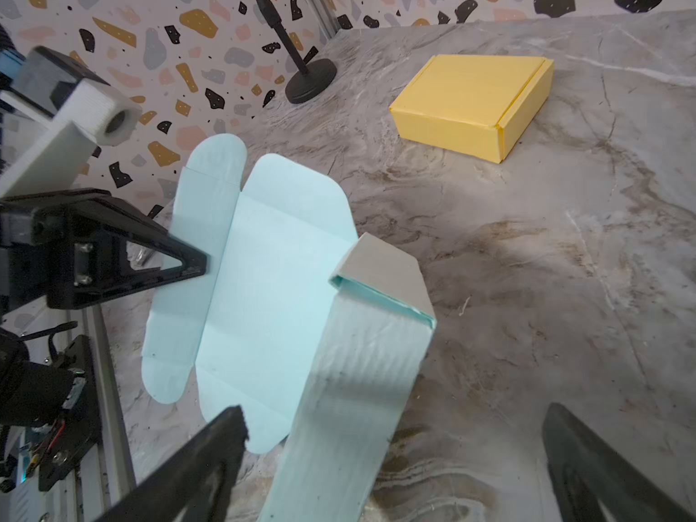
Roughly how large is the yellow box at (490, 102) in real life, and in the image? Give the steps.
Real span ~ 15.7 cm
Endpoints: (410, 81), (536, 114)
Apparent span = sqrt((536 - 410)**2 + (114 - 81)**2) = 130 px
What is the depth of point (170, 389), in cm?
24.8
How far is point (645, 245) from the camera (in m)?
0.23
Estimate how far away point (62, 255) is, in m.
0.19
